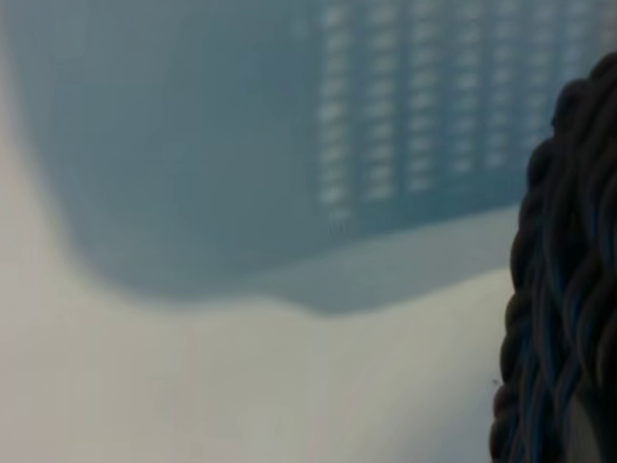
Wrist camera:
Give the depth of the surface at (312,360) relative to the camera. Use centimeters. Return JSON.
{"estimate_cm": 25.0}
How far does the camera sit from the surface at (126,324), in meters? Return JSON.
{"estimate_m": 0.214}
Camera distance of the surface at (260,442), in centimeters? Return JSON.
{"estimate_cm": 26.0}
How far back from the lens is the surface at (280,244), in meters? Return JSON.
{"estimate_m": 0.222}
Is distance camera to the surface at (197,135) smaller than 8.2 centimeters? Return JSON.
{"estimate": false}
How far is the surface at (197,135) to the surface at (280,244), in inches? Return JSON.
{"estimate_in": 1.8}
